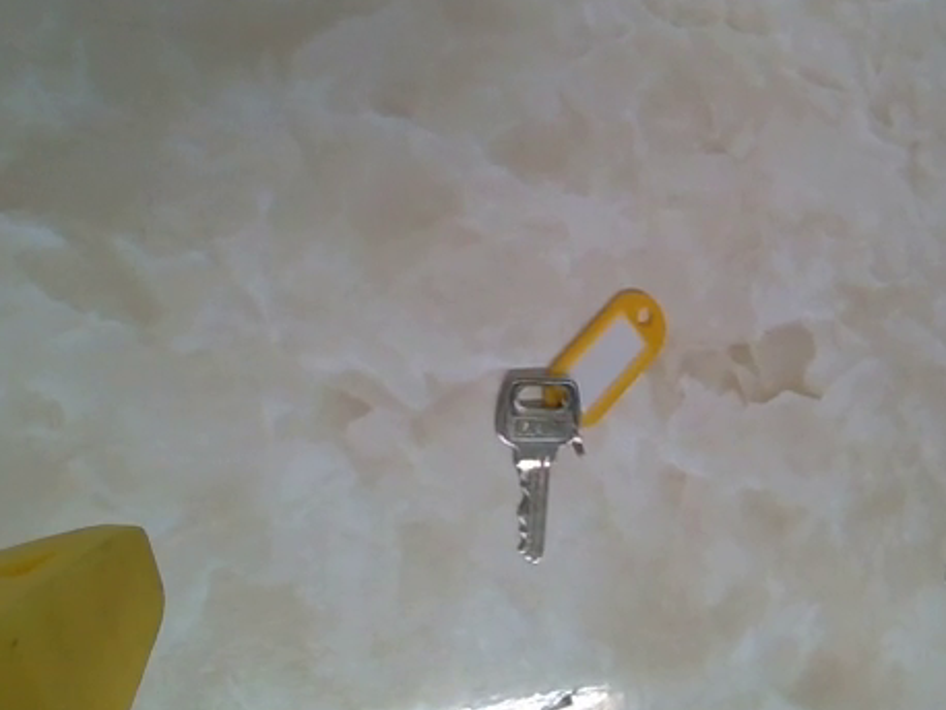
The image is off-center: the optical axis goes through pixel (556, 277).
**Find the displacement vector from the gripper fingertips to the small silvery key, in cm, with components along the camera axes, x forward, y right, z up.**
(14.0, -0.7, -1.5)

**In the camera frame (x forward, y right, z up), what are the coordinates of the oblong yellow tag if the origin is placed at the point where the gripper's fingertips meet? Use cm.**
(15.3, 1.5, 1.1)

